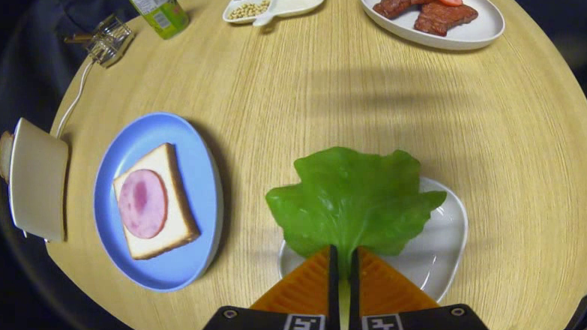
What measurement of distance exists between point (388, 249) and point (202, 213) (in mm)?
166

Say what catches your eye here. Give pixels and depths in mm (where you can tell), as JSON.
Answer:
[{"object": "green bottle", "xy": [157, 3]}, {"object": "blue plate", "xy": [189, 172], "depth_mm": 233}, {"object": "white cord", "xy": [77, 97]}, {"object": "small glass container", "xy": [110, 38]}, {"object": "green lettuce leaf", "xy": [349, 205], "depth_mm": 148}, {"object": "white tray", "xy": [439, 239], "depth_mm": 160}]

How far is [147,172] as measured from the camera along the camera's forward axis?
22.9cm

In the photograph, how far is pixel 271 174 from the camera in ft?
0.73

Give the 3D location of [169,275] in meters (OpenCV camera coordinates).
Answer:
(-0.138, 0.133, 0.212)

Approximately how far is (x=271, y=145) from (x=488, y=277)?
0.799 ft

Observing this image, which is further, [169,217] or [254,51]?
[254,51]

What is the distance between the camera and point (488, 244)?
14.9 cm

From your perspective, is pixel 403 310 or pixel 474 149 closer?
pixel 403 310

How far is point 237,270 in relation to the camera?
8.12 inches

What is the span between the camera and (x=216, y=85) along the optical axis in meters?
0.27

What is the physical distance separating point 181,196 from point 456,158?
0.833 ft

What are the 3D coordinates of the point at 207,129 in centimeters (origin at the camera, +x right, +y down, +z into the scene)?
(-9.6, -4.2, 25.6)

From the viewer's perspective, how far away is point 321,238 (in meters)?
0.15

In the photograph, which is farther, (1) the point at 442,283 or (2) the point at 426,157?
(2) the point at 426,157

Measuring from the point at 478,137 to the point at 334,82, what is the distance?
152 millimetres

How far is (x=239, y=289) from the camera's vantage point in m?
0.20

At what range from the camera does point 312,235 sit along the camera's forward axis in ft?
0.49
